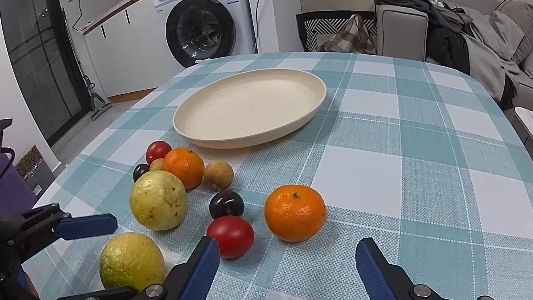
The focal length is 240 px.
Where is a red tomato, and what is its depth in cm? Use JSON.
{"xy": [234, 236], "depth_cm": 14.7}
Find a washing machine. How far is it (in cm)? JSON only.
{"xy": [203, 10], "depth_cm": 98.9}
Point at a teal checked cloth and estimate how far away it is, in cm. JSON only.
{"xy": [415, 162], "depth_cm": 20.7}
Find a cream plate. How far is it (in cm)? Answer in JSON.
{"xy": [254, 107], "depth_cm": 30.9}
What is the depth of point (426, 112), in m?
0.269
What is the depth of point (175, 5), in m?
0.967
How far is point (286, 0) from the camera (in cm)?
109.9
